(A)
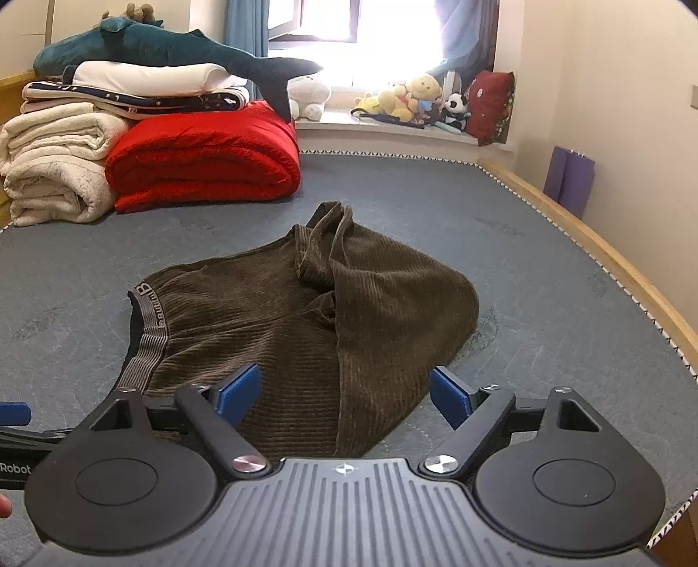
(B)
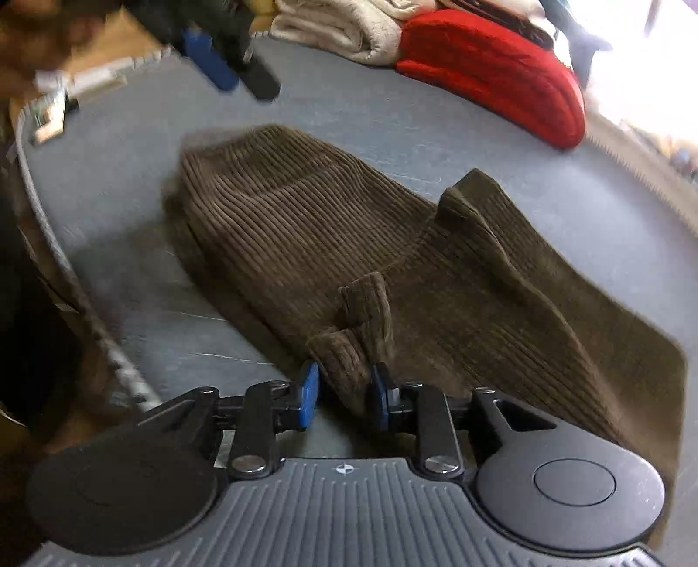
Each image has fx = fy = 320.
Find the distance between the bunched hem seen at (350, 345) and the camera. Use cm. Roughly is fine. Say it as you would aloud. Fourteen centimetres.
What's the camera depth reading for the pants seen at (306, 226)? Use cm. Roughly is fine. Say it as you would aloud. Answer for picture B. Twenty-one centimetres.
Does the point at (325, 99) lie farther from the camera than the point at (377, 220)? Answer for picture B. Yes.
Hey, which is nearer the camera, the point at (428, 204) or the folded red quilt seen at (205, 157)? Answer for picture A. The folded red quilt seen at (205, 157).
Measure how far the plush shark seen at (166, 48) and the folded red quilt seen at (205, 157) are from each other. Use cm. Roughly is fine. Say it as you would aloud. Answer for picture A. Forty-eight centimetres.
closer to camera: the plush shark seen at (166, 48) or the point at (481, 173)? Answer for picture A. The plush shark seen at (166, 48).
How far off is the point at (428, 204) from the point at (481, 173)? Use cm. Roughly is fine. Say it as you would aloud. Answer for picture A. Fifty-seven centimetres.
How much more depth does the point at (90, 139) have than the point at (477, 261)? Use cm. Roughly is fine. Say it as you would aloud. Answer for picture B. Eleven centimetres.
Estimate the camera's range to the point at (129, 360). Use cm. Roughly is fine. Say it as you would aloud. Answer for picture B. Sixteen centimetres.
